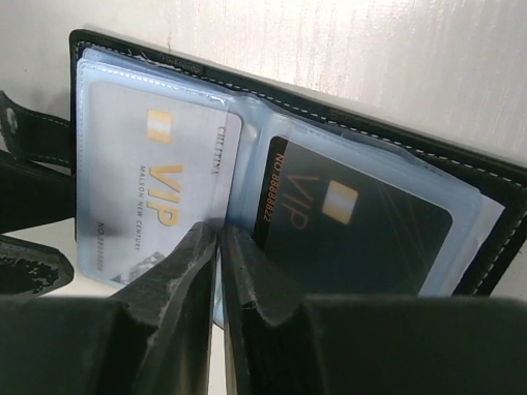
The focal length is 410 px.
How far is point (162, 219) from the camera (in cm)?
15.5
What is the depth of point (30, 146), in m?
0.166
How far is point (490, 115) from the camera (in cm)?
10.7
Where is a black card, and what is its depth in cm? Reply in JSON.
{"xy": [347, 232], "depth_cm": 12.4}
